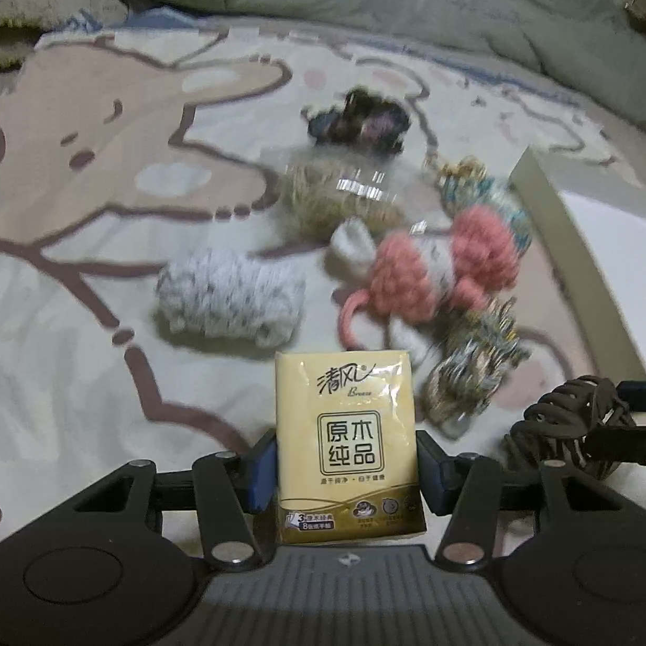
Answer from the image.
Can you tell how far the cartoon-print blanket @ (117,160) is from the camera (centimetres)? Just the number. 25.7
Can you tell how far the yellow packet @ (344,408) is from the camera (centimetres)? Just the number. 13.2
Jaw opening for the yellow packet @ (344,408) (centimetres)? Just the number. 4.6
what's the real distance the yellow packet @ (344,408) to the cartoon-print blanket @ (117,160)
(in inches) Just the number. 11.3
